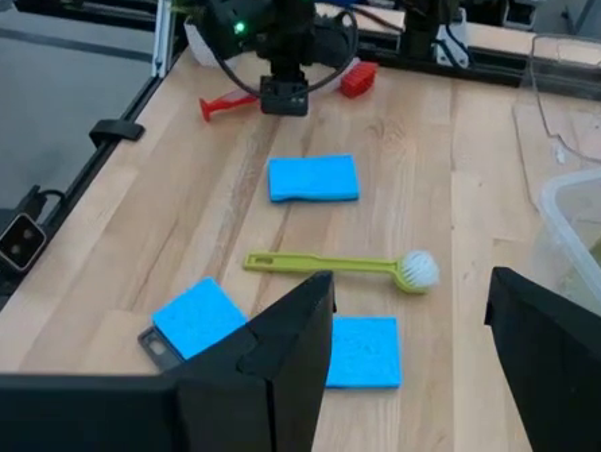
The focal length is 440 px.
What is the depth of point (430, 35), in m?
0.663
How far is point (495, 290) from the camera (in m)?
0.103
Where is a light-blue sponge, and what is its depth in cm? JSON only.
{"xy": [314, 177], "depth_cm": 51.5}
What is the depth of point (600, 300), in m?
0.302
